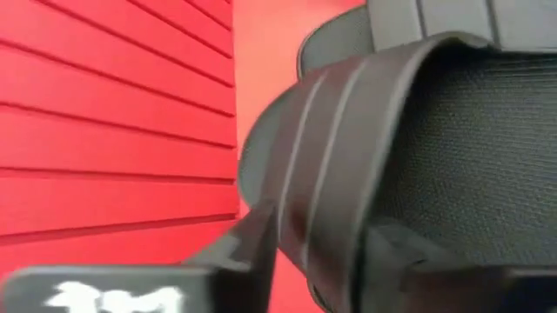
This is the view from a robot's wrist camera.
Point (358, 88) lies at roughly 9 centimeters from the camera.
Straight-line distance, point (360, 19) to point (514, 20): 9 centimeters.
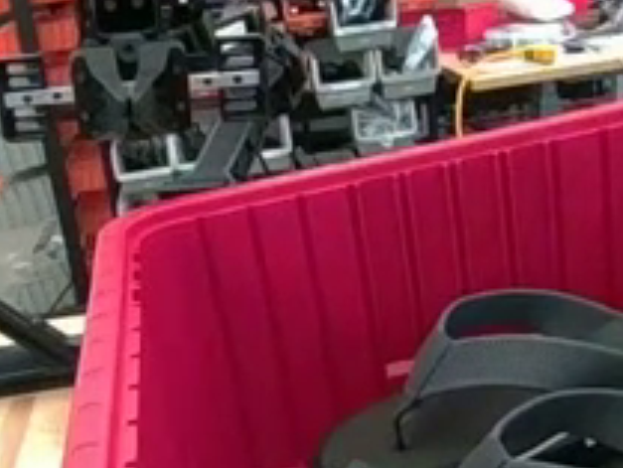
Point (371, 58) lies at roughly 242 centimeters from the camera.
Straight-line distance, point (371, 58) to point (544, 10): 65 centimeters.
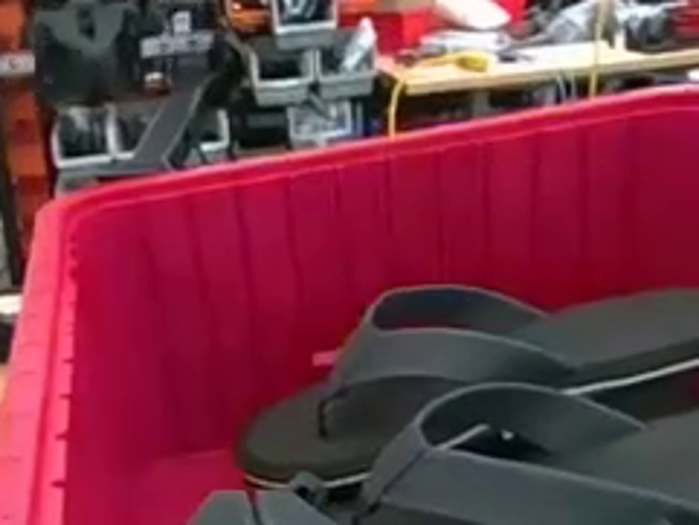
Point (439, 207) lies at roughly 65 centimeters from the camera.
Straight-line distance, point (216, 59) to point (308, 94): 179 centimeters.
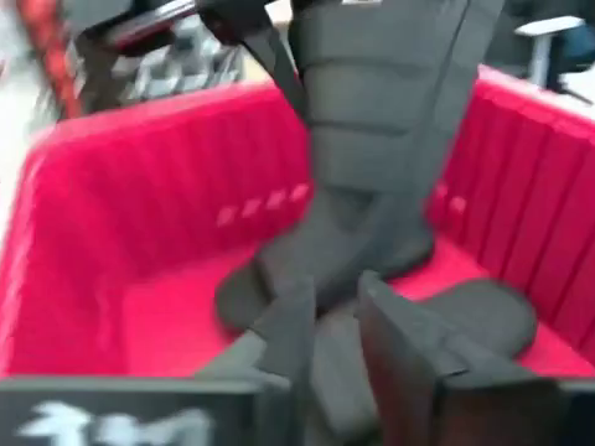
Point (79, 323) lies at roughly 31 centimeters from the camera.
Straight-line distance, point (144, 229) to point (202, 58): 196 centimeters.
